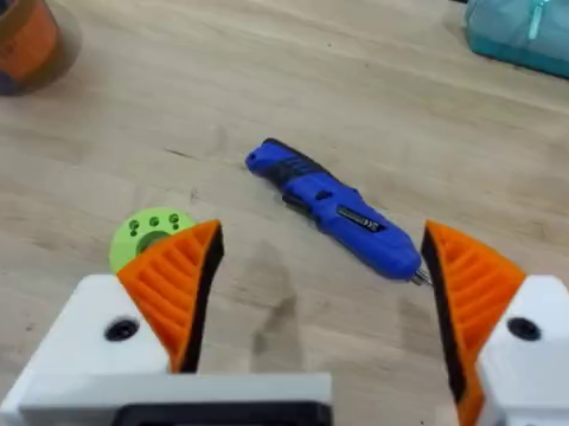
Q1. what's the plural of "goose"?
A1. Geese

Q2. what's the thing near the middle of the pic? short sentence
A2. It's a blue and black handheld tool that looks like a utility knife.

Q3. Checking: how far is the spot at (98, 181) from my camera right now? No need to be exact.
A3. 475mm.

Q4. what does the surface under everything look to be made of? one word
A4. Wood

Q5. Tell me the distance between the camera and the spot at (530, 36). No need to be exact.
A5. 436mm.

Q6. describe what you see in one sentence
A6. A gripper with orange-padded fingers is over a pale wooden surface holding a blue hand tool, a lime green round piece with holes, and partly visible orange and teal items at the top corners.

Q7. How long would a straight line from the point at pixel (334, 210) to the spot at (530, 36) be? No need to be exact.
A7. 278mm.

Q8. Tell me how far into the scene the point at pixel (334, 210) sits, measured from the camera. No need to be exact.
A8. 420mm.

